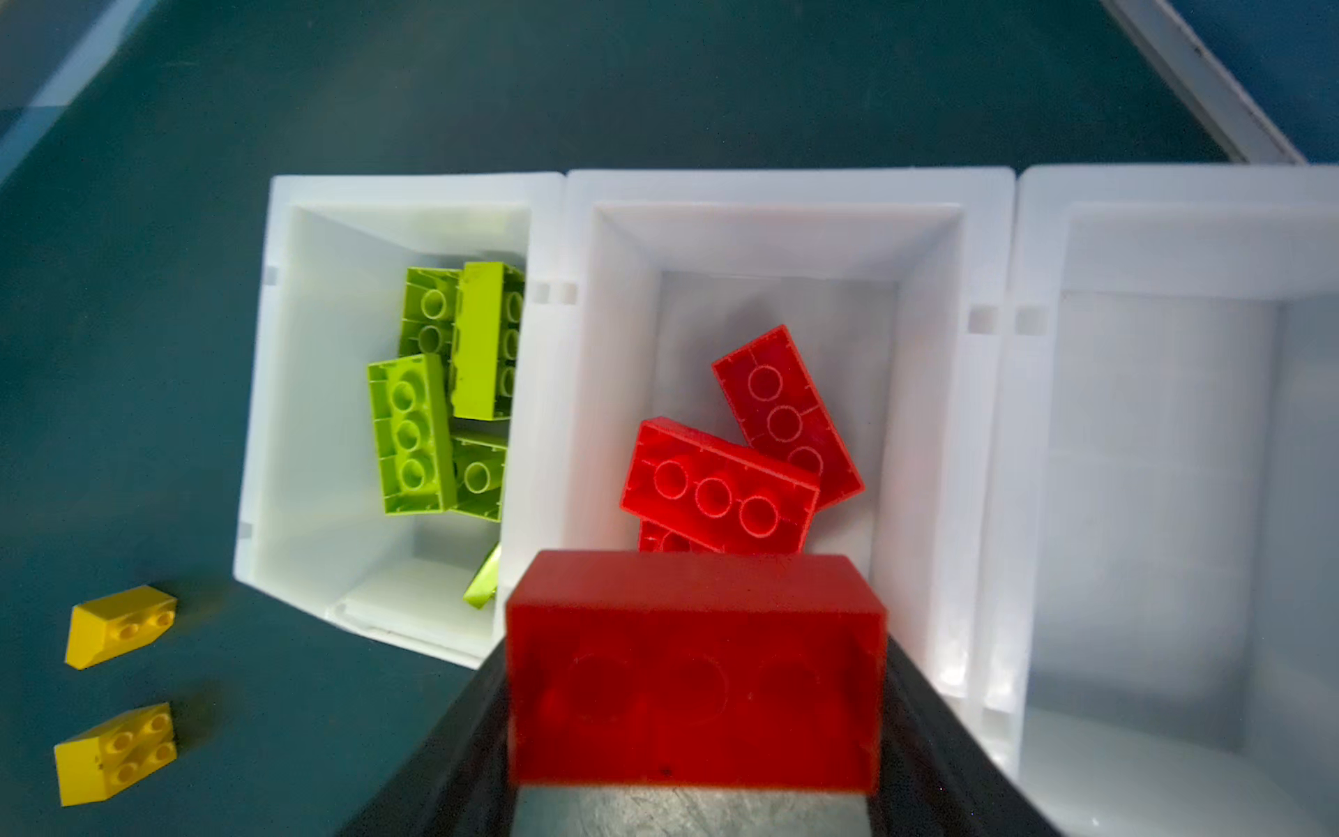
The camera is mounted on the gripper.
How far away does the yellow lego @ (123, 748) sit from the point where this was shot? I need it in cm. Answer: ~27 cm
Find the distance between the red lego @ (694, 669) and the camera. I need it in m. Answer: ~0.07 m
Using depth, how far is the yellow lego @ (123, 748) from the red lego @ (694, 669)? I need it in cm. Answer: ~40 cm
